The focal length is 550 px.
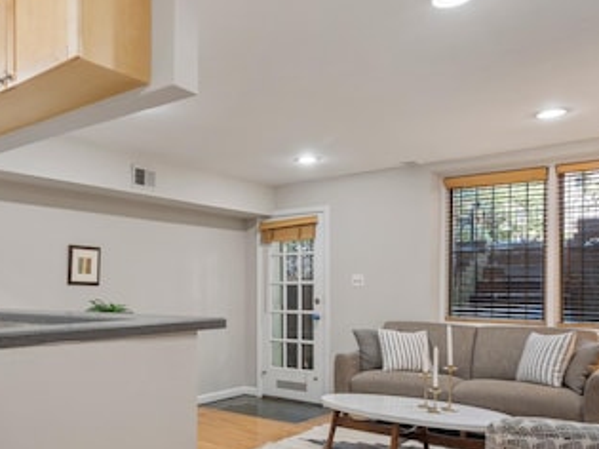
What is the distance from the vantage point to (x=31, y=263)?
4030 millimetres

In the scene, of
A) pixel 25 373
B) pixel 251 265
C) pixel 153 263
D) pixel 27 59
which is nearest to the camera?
pixel 25 373

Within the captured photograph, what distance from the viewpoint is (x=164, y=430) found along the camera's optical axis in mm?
1769

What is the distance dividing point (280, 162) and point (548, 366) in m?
2.75

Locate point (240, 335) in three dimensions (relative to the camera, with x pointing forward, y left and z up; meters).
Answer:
(6.31, 0.72, -1.32)

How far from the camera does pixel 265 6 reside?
243cm

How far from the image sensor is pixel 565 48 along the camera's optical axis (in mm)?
3113

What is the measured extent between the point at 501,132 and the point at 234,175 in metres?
2.44

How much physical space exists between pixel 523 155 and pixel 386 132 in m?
1.46

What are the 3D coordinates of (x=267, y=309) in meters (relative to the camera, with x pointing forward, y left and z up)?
(6.36, 0.41, -1.00)

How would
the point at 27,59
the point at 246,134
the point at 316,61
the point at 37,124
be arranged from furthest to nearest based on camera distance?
the point at 246,134 → the point at 316,61 → the point at 37,124 → the point at 27,59

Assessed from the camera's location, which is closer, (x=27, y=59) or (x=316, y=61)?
(x=27, y=59)

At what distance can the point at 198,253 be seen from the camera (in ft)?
19.0

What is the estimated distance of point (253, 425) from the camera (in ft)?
15.6

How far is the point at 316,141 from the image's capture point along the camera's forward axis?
4.64 m

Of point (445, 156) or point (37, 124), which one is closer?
point (37, 124)

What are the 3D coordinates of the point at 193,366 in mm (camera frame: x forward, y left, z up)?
(1905, 390, -516)

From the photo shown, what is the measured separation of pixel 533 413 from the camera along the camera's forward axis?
13.8 feet

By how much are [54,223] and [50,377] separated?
3.19m

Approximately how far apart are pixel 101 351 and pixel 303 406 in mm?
4529

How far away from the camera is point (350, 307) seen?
5.87 metres

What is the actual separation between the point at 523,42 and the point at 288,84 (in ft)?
3.84

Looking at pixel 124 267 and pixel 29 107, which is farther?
pixel 124 267
